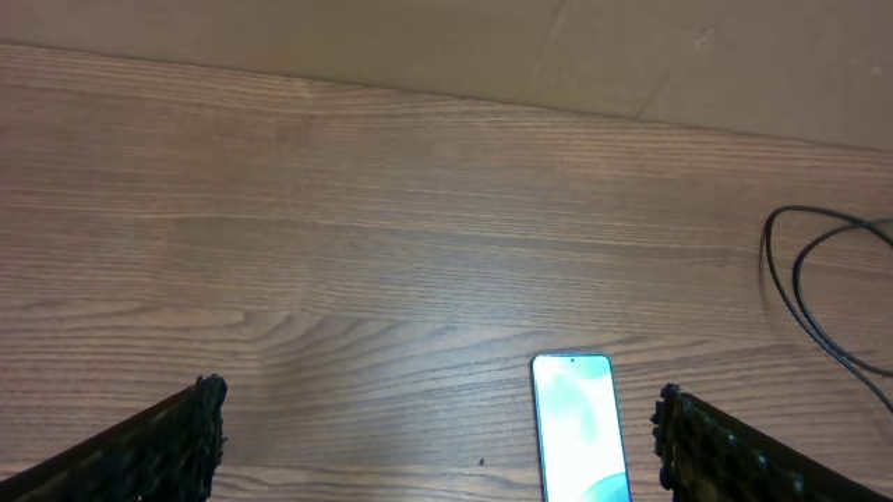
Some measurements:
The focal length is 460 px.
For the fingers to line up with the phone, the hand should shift 0.115 m right.
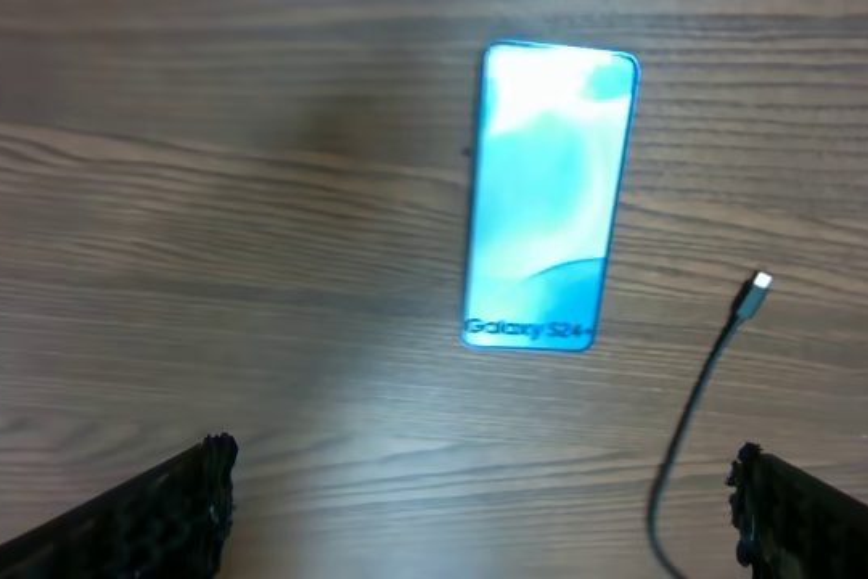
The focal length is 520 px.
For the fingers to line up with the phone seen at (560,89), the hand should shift 0.033 m right.
